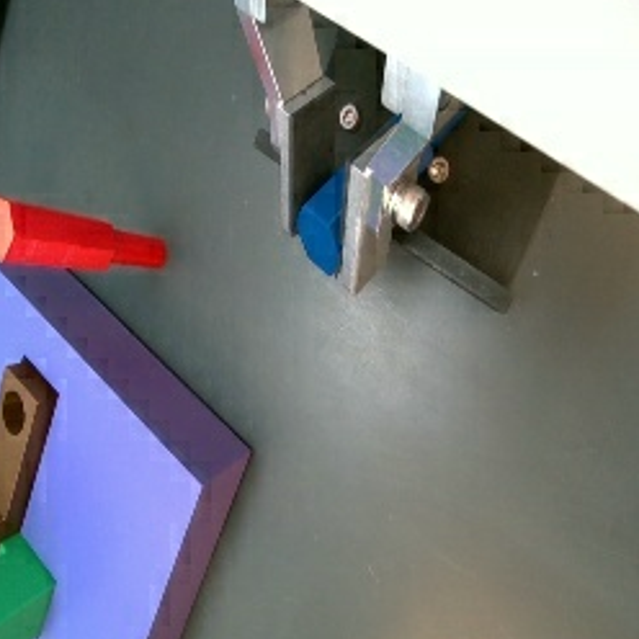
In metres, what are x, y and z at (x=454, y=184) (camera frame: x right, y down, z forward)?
(0.065, -0.049, 0.196)

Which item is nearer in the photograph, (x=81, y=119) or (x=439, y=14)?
(x=439, y=14)

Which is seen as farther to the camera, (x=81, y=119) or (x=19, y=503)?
(x=81, y=119)

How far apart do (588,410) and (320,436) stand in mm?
131

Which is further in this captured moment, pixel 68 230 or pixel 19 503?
pixel 19 503

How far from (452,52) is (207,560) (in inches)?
9.69

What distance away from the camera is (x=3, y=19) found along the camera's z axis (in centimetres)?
30.8

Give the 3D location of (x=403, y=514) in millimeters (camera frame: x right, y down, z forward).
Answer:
(44, 77, 214)

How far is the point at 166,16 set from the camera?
25.7cm

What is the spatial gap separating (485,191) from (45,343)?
0.804 ft

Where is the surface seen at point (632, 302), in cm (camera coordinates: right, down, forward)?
(13.7, -0.6, 18.0)

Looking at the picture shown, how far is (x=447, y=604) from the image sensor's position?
0.208m

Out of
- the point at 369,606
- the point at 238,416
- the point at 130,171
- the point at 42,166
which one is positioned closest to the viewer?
the point at 369,606

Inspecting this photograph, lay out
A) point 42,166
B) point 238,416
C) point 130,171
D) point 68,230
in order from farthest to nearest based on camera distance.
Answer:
point 42,166 > point 130,171 > point 238,416 > point 68,230

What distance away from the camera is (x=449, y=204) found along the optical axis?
0.646 feet

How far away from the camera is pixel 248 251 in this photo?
9.50 inches

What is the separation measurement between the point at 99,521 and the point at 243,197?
0.160 meters

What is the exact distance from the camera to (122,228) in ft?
0.895

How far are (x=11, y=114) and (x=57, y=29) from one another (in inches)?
2.60

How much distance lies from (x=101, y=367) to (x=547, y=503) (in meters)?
0.235

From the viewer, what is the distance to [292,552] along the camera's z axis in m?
0.236

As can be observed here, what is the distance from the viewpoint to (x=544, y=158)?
18.3 centimetres

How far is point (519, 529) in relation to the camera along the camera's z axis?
19.7cm
